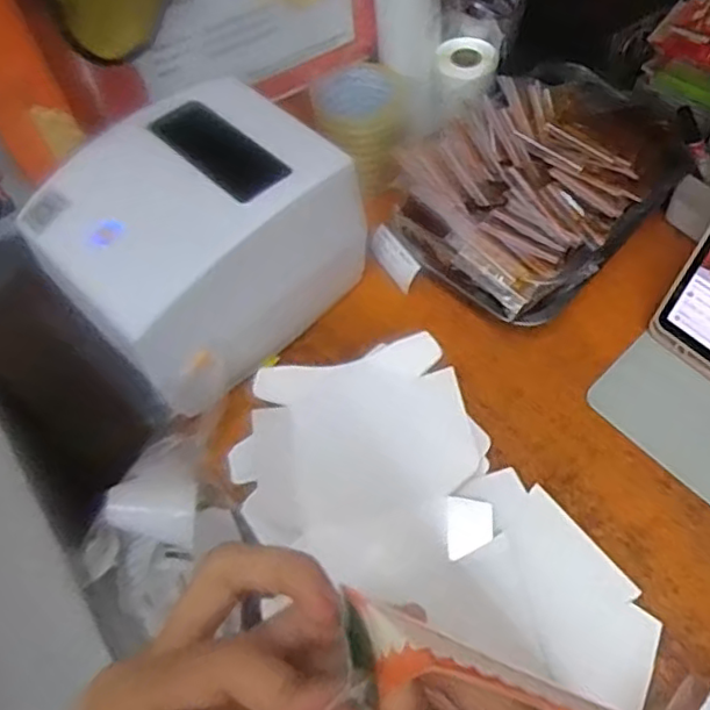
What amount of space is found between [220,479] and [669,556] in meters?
0.359

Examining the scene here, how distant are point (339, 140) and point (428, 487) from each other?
0.354 metres

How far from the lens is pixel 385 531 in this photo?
553mm

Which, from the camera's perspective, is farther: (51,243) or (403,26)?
(403,26)

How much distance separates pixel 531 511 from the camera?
1.796ft

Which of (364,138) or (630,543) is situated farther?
(364,138)

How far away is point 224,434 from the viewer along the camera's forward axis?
0.613m

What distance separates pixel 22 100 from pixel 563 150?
43.5 centimetres

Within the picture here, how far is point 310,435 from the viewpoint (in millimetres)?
591

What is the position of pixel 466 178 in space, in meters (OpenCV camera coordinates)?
(0.095, -0.150, 0.568)

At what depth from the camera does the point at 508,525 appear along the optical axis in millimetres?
543

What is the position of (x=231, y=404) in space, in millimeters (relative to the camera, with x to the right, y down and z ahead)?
(-100, 38, 617)

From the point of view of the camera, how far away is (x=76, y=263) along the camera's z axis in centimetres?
56.0

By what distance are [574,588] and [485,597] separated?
0.066 meters

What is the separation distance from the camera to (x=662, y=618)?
1.662 ft

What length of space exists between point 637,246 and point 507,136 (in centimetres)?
19.1

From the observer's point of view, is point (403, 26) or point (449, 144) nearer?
point (449, 144)

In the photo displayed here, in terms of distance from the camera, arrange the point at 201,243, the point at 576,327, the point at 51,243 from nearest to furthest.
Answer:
1. the point at 201,243
2. the point at 51,243
3. the point at 576,327

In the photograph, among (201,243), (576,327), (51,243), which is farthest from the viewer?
(576,327)

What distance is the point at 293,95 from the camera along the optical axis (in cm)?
67.5

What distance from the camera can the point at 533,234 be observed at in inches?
22.33

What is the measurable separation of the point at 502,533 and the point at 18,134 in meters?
0.471

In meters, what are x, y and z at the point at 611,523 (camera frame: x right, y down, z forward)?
(0.202, 0.131, 0.545)
